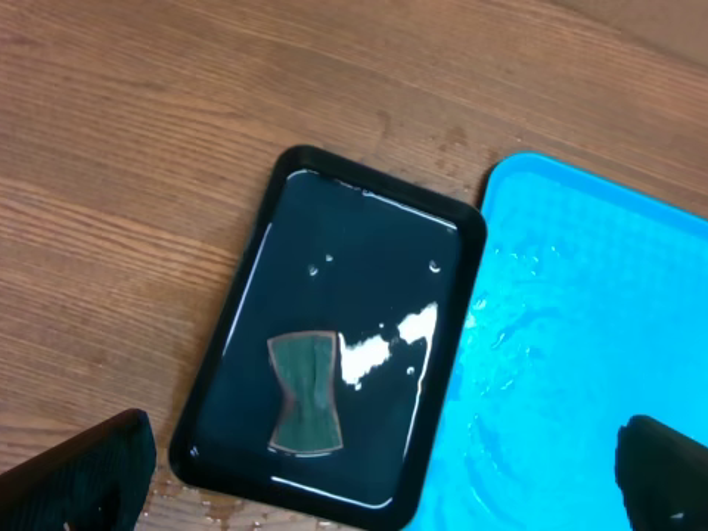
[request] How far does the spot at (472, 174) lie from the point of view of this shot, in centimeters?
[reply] 45.7 cm
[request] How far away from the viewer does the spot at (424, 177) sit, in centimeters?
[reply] 45.0 cm
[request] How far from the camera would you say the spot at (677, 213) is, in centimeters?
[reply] 46.6 cm
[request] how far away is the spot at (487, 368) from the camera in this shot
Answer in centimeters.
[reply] 41.9 cm
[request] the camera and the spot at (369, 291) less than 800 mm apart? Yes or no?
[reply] Yes
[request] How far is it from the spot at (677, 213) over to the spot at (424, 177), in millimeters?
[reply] 267 mm
